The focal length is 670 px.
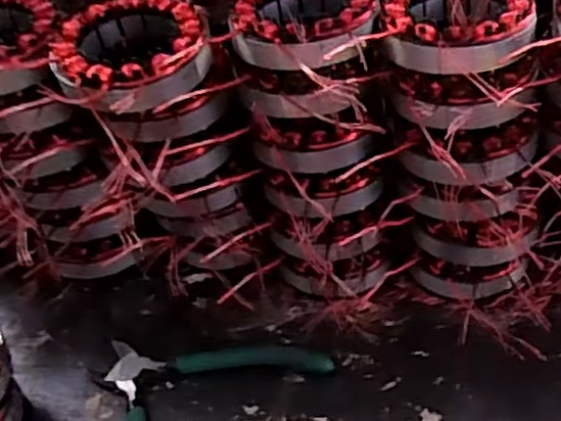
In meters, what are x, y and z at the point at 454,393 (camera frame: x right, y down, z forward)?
(0.104, 0.111, 0.393)

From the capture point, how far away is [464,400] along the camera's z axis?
15.34 inches

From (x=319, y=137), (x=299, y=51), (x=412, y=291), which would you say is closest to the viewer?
(x=299, y=51)

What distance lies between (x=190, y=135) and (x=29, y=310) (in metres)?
0.180

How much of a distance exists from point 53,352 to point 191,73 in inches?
8.60

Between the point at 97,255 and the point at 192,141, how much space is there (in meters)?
0.132

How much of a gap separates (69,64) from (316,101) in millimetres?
135

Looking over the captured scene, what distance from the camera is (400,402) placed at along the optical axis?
1.303 ft

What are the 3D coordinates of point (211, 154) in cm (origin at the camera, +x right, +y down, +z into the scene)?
(-4.3, -3.5, 42.8)

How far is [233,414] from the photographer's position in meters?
0.414

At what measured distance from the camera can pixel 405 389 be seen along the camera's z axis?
402 millimetres

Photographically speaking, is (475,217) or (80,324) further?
(80,324)

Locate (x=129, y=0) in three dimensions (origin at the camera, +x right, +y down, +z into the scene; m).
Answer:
(-0.090, -0.127, 0.417)

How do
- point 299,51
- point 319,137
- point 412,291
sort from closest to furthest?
point 299,51 < point 319,137 < point 412,291

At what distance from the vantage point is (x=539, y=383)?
15.22 inches

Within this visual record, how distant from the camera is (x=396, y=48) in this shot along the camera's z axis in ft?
1.193

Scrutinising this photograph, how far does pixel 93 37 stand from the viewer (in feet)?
1.338

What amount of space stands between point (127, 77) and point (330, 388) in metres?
0.216

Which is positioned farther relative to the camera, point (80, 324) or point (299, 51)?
point (80, 324)

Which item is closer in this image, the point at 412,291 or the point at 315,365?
the point at 315,365

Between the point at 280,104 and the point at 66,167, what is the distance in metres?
0.152

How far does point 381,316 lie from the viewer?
1.484ft

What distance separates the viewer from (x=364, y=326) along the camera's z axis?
0.443m
